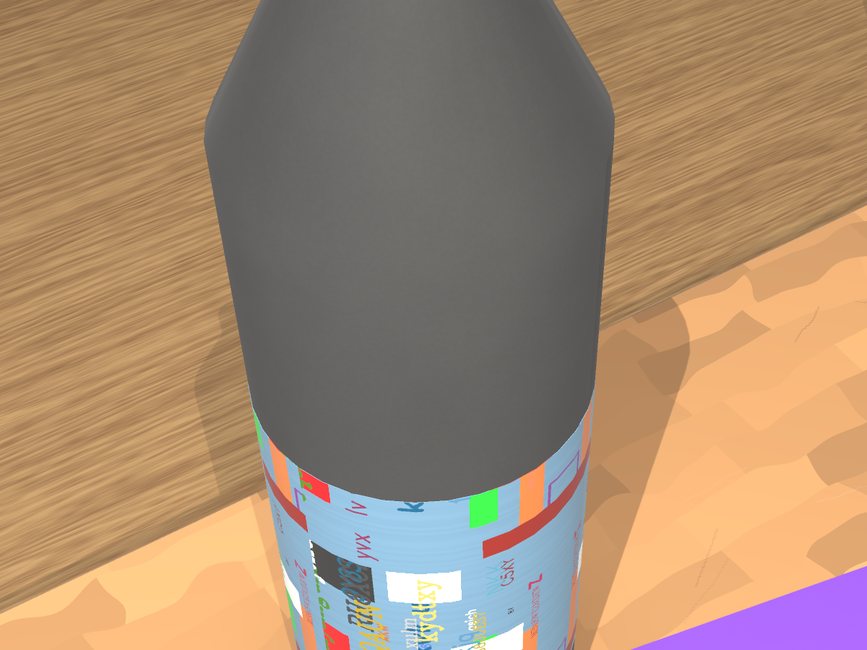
1. Tell me the distance from the camera to the spot at (x=612, y=336).
(A) 300 millimeters
(B) 156 millimeters
(C) 578 millimeters
(C) 578 millimeters
2. i need the depth for the spot at (x=443, y=328)
(A) 131 millimeters
(B) 287 millimeters
(C) 627 millimeters
(B) 287 millimeters
3. Measure how far the spot at (x=457, y=256) and the spot at (x=350, y=578) are from each other.
(A) 117 millimeters
(B) 519 millimeters
(C) 193 millimeters
(D) 316 millimeters
(A) 117 millimeters
